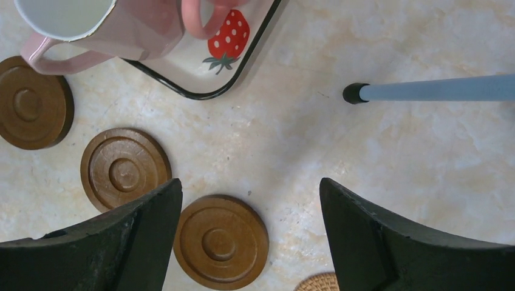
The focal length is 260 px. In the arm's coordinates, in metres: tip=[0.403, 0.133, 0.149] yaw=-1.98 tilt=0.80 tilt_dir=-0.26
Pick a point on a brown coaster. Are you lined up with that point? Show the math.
Brown coaster: at (126, 168)
Spot straight below the gripper: (270, 157)
Error right in the picture ≈ -0.166 m
Error up in the picture ≈ -0.017 m
Picture right, in the arm's axes = (cos(yaw), sin(yaw)) = (cos(-1.98), sin(-1.98)) = (-0.398, -0.917)
Picture up, in the arm's axes = (-sin(yaw), cos(yaw)) = (0.917, -0.398)
Move = error right × picture right + error up × picture up = -0.166 × (-0.398, -0.917) + (-0.017) × (0.917, -0.398) = (0.050, 0.159) m
Target = tip + move = (0.403, 0.133) + (0.050, 0.159) = (0.453, 0.292) m
Length of the move = √(0.050² + 0.159²) = 0.167 m
Lined up (within 0.02 m)? 0.167 ≥ 0.02, so no
